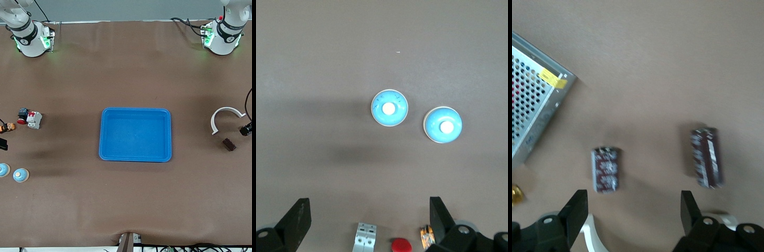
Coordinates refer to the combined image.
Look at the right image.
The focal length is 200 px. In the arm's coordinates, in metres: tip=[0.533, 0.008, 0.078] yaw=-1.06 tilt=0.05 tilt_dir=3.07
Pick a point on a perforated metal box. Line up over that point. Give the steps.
Perforated metal box: at (513, 112)
Spot straight below the gripper: (639, 169)
Offset right in the image ≈ -0.129 m
Offset up in the image ≈ 0.075 m
Image right, in the arm's axes = (cos(yaw), sin(yaw)) = (cos(-1.06), sin(-1.06)) = (0.489, -0.872)
Image up, in the arm's axes = (-sin(yaw), cos(yaw)) = (0.872, 0.489)
Move = offset right × image right + offset up × image up = -0.129 × (0.489, -0.872) + 0.075 × (0.872, 0.489) = (0.002, 0.149) m
New position = tip + move = (0.533, 0.008) + (0.002, 0.149) = (0.535, 0.157) m
Distance to move = √(0.002² + 0.149²) = 0.149 m
Already lined up (within 0.02 m)? 0.149 ≥ 0.02, so no
